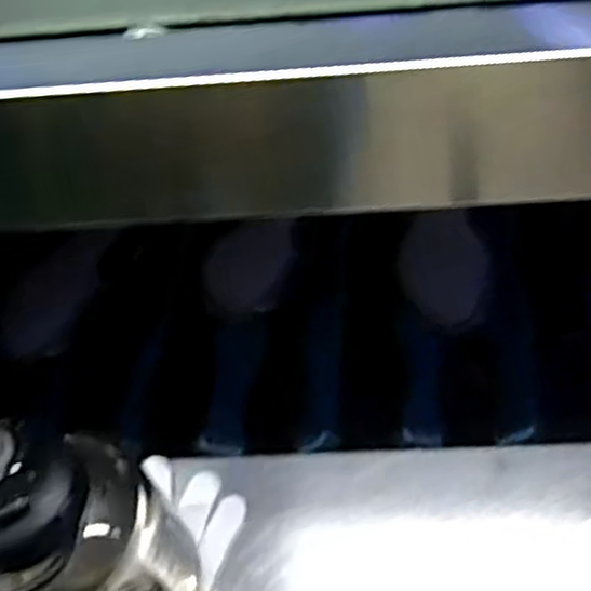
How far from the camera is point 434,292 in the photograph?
2.241ft

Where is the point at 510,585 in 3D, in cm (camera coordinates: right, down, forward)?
(17.4, 22.5, 61.5)

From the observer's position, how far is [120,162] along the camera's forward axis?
2.090 ft

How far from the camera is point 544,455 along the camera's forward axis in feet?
2.09

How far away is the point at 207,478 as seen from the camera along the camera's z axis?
2.232 ft

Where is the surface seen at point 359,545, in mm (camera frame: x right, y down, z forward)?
(57, 199, 647)

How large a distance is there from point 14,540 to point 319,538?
254 millimetres

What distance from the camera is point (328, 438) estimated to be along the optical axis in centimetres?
72.6

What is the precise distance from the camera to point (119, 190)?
645mm

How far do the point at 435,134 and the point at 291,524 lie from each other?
0.41 m

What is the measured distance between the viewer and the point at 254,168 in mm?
720

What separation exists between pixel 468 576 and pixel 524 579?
4.4cm

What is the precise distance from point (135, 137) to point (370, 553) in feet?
1.28

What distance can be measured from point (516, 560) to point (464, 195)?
0.37 meters

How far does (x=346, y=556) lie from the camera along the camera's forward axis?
0.64m

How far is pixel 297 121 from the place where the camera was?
2.430 ft

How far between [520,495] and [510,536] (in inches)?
1.27

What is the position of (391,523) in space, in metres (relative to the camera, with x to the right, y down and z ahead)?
(0.084, 0.184, 0.650)
